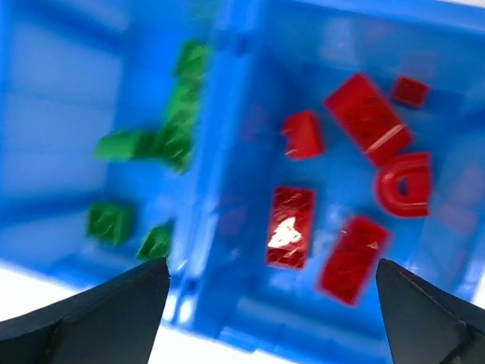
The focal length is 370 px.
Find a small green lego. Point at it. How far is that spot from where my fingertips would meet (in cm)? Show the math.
Where the fingertips would meet: pixel (270, 268), depth ≈ 14.9 cm
Small green lego: pixel (110, 218), depth ≈ 31.8 cm
Ahead = object depth − fingertip depth = 31.8 − 14.9 = 16.9 cm
Right of the fingertips ≈ -14.7 cm
Down from the fingertips ≈ -2.1 cm
Straight-line distance = √(ahead² + right² + down²) = √(16.9² + (-14.7)² + (-2.1)²) = 22.5 cm
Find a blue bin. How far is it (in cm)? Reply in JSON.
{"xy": [81, 67], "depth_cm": 27.1}
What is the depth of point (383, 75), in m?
0.261
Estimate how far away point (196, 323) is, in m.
0.226
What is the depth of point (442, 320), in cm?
8.7
